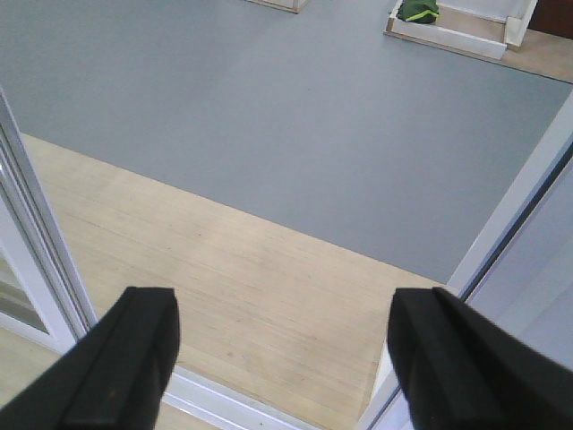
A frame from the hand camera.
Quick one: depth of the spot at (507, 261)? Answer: 38.1 cm
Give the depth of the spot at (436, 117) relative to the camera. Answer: 194.7 cm
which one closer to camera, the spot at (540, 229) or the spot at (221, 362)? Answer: the spot at (540, 229)
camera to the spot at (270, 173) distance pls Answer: 159.2 cm
